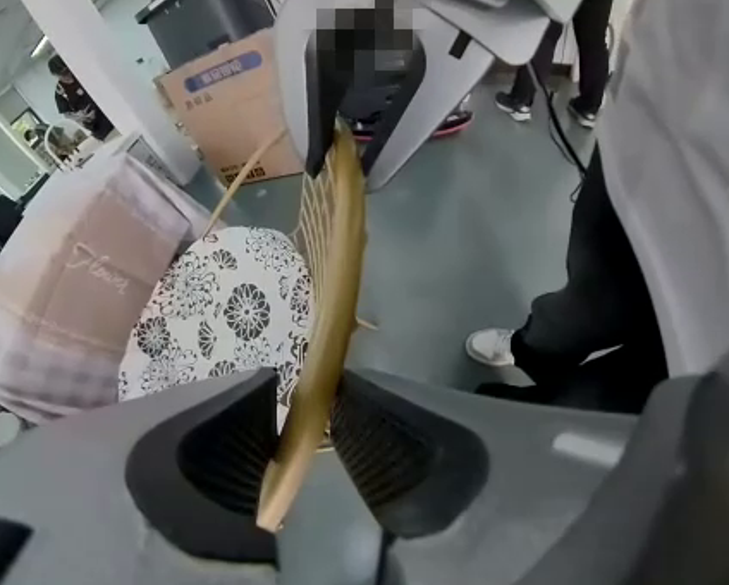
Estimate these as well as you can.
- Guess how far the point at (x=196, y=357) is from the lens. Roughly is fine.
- 38 centimeters.
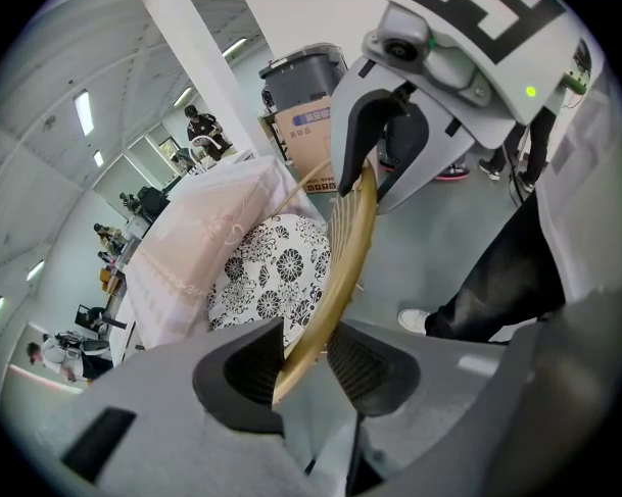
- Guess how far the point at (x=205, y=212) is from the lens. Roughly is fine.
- 37 centimeters.
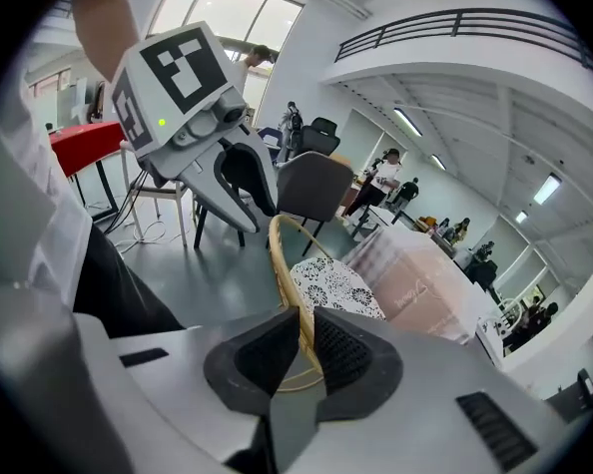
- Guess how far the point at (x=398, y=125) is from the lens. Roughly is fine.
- 332 centimeters.
